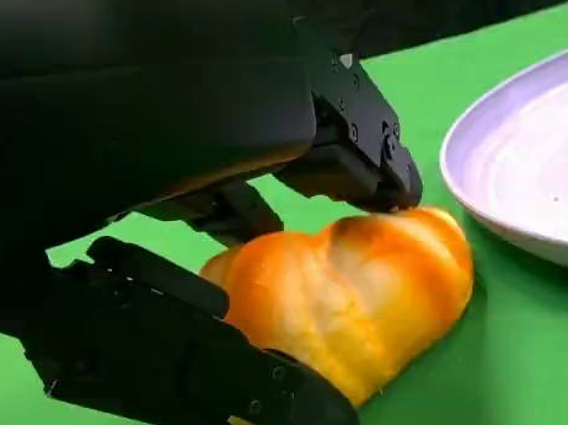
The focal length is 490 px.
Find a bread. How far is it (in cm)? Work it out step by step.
Location: (349, 292)
Opposite edges: (321, 231), (398, 374)
Apparent span = sqrt((398 - 321)**2 + (374 - 231)**2) = 162 px
Real span ~ 5.0 cm
Distance from the camera = focal length * real span / apparent span = 490 * 5.0 / 162 = 15.1 cm
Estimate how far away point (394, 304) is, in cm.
14.0
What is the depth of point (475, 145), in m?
0.216
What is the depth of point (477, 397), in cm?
13.7
